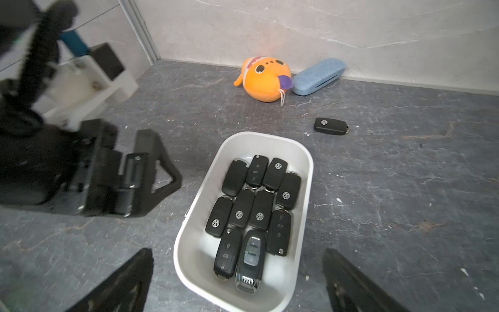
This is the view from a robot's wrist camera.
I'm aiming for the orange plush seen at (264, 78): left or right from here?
right

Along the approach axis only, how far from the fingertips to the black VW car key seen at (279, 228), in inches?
5.5

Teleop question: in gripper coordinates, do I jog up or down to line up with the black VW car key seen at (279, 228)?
down

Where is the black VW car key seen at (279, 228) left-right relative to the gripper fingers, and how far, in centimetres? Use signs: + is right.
6.2

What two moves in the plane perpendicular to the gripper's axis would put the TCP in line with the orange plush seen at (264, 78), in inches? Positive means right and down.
[2.0, -2.3]

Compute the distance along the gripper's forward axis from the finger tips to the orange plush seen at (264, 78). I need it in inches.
14.6

